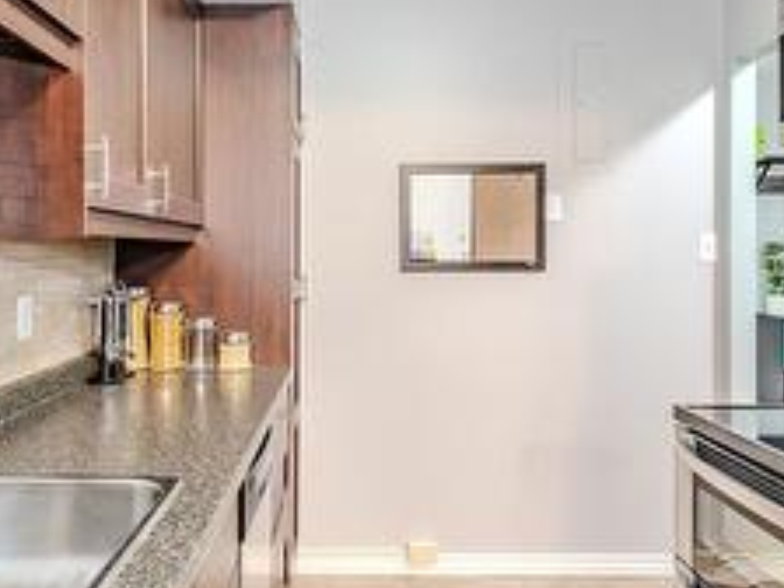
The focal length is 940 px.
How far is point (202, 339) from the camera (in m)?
3.105
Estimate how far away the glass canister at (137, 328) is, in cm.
304.3
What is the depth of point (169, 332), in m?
3.045
